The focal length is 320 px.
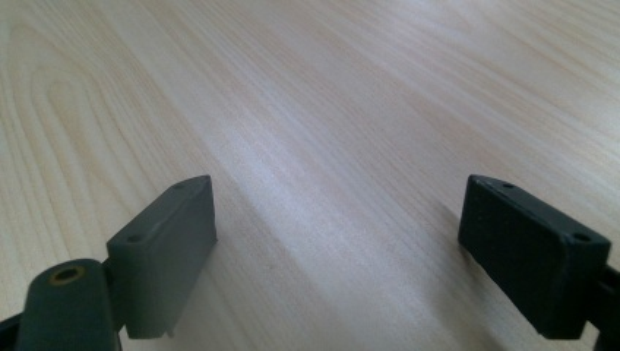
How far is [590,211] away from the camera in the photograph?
0.352 ft

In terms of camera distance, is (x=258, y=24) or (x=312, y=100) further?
(x=258, y=24)

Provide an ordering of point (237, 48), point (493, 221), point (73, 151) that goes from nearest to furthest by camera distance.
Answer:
1. point (493, 221)
2. point (73, 151)
3. point (237, 48)

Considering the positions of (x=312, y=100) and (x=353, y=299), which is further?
(x=312, y=100)

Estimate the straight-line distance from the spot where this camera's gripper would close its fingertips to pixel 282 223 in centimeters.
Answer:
2.1

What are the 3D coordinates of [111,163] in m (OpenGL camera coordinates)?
(-0.074, 0.004, -0.118)

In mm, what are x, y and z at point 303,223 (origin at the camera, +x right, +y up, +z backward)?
(-2, -16, -106)

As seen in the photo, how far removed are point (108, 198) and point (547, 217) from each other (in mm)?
128

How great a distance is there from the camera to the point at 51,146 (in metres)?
0.122

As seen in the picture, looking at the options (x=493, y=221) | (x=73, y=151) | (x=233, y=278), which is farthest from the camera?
(x=73, y=151)

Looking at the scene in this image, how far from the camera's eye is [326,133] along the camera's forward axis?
124 mm

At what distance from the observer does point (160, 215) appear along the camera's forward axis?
0.068m

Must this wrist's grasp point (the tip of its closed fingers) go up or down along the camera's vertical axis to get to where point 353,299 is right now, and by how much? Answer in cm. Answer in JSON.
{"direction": "down", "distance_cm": 3.0}

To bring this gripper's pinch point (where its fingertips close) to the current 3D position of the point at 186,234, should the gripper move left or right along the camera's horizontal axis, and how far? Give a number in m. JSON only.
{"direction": "left", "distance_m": 0.038}

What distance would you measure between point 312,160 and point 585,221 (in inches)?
3.73

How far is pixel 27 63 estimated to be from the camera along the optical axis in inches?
5.65

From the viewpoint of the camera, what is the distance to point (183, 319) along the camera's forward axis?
92 millimetres

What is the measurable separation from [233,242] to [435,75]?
108mm

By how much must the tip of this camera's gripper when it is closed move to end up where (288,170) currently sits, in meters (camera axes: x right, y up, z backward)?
(-0.016, 0.008, -0.004)

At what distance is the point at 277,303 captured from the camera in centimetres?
9.4

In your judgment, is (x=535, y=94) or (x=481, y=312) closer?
(x=481, y=312)

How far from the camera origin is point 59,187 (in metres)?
0.113

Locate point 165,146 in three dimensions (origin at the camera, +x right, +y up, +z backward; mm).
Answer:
(-55, 11, -121)

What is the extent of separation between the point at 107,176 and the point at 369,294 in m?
0.100

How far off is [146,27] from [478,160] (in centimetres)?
16.2

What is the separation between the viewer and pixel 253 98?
13.2 centimetres

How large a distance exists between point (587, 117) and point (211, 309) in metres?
0.157
